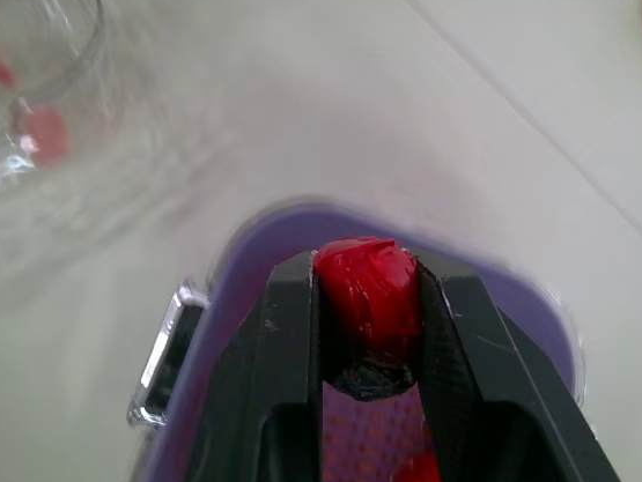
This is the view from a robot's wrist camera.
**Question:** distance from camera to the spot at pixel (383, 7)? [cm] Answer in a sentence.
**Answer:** Seen from the camera, the spot at pixel (383, 7) lies at a depth of 29.5 cm.

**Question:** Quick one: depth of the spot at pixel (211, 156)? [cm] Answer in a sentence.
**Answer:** The camera is separated from the spot at pixel (211, 156) by 24.4 cm.

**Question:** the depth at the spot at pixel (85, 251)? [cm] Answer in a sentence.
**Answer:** The depth of the spot at pixel (85, 251) is 22.1 cm.

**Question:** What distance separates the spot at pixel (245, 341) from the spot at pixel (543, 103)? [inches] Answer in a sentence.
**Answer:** The distance of the spot at pixel (245, 341) from the spot at pixel (543, 103) is about 12.0 in.

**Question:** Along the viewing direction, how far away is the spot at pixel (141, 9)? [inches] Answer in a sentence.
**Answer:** Seen from the camera, the spot at pixel (141, 9) lies at a depth of 9.9 in.

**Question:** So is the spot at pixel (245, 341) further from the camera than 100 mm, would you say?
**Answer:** no

